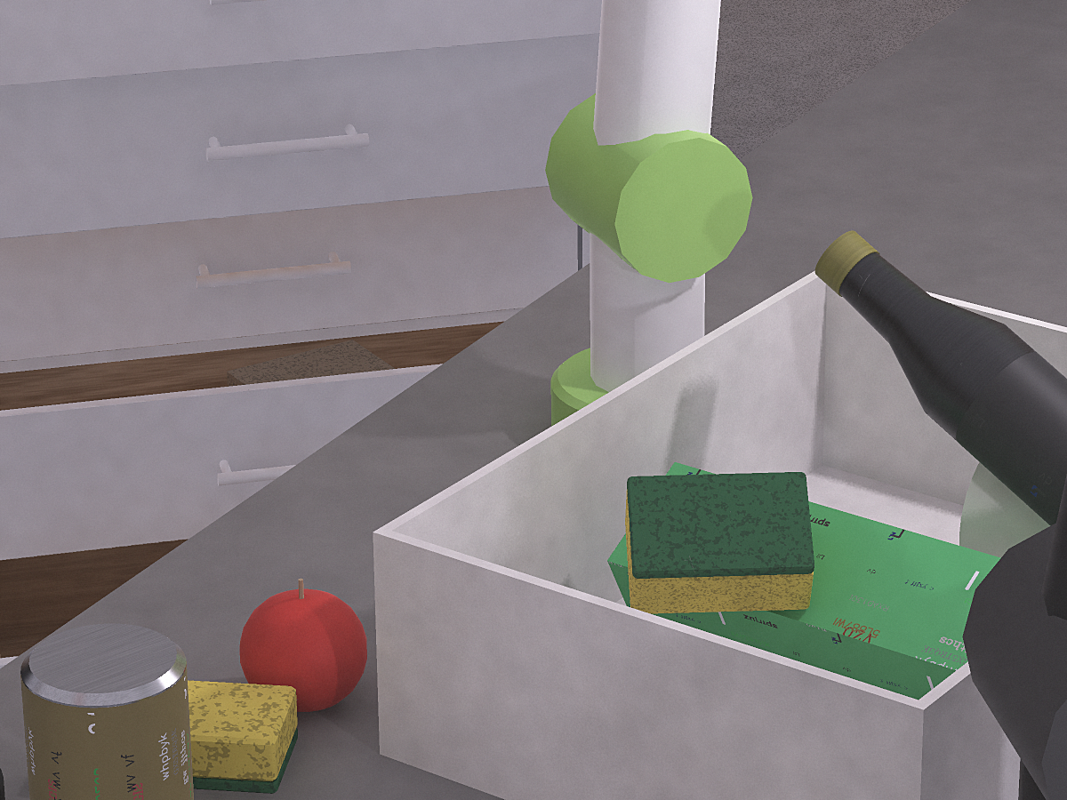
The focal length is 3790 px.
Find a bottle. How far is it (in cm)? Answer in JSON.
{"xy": [964, 373], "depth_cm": 188.5}
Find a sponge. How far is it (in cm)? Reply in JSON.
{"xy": [718, 542], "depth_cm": 179.8}
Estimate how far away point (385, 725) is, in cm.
182.8
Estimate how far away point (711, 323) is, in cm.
231.4
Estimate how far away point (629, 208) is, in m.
2.057
